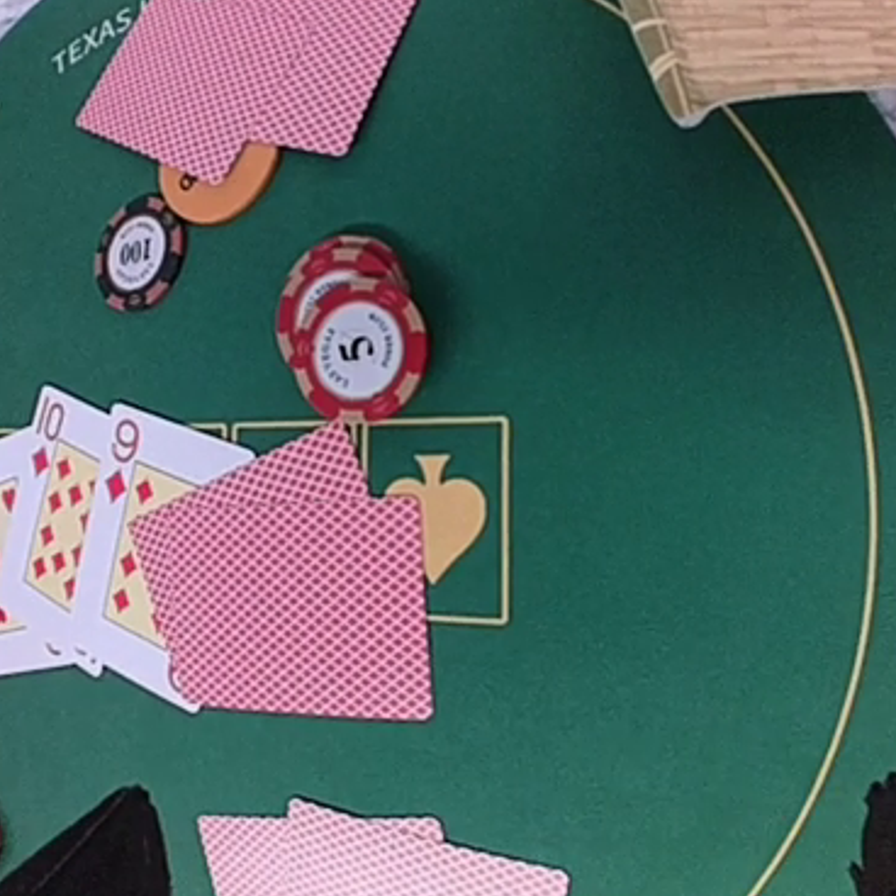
How far forward until the jaws are level with the card at (157, 461)?
=> approx. 16.4 cm
To grab the card at (157, 461), do I steer left or right?
=> left
